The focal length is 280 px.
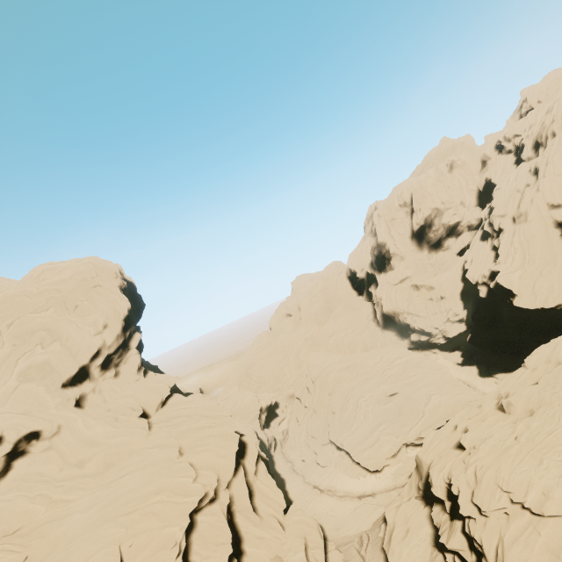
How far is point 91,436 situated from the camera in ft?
87.5

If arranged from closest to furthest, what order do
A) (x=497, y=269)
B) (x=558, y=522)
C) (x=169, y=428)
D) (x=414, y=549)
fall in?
(x=558, y=522) → (x=414, y=549) → (x=169, y=428) → (x=497, y=269)

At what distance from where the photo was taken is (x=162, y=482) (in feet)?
78.2

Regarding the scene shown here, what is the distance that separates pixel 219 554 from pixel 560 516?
22.5 metres

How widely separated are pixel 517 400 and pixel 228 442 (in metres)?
26.5

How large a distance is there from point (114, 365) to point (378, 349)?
52.4 meters

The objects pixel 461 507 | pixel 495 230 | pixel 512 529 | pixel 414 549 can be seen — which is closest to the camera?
pixel 512 529

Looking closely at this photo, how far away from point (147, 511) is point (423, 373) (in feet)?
144

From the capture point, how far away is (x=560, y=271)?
41719mm

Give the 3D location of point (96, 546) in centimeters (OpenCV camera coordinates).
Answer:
(-1299, 1867, 1975)

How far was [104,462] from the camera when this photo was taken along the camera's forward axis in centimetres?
2556

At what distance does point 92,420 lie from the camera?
27328 millimetres

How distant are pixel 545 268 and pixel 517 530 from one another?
4209 centimetres

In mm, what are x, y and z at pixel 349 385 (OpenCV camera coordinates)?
(11967, 18064, 48781)

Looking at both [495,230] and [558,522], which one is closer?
[558,522]

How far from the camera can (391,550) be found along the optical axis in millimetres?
23531

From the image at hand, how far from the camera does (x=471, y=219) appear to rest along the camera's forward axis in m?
66.1

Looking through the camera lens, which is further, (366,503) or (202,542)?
(366,503)

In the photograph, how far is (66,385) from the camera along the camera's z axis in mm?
27984

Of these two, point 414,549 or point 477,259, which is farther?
point 477,259

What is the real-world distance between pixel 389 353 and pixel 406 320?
58.3 feet

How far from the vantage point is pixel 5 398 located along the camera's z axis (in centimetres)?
2617

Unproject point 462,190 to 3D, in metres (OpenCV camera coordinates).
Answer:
(42.87, -21.28, 66.44)
